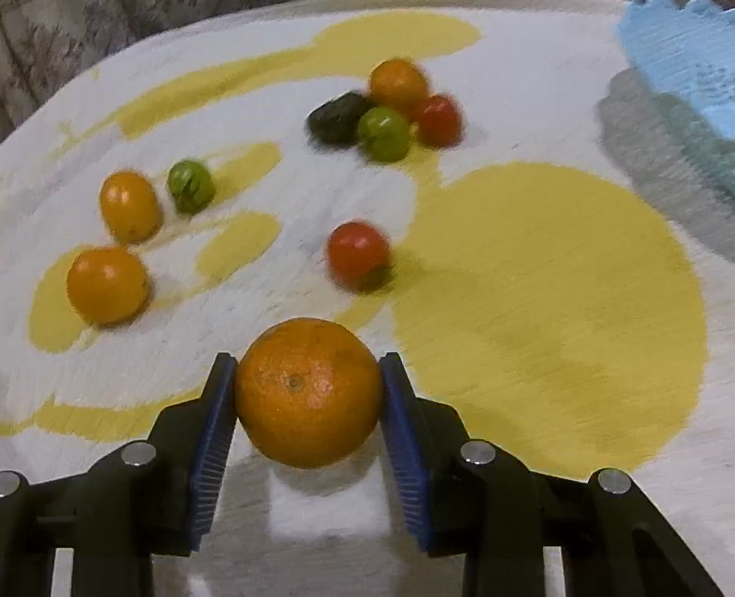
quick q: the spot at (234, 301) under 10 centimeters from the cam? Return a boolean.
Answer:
False
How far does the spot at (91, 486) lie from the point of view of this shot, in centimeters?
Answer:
6.2
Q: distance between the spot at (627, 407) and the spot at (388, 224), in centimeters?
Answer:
13.0
